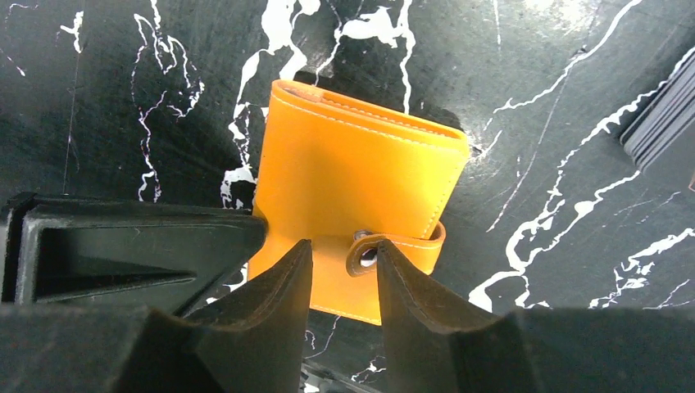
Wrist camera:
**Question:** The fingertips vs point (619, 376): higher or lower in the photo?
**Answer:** The fingertips are higher in the photo.

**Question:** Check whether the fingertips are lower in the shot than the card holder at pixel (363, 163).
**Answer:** Yes.

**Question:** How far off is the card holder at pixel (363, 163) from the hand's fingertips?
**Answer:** From the fingertips, the distance to the card holder at pixel (363, 163) comes to 3.7cm.

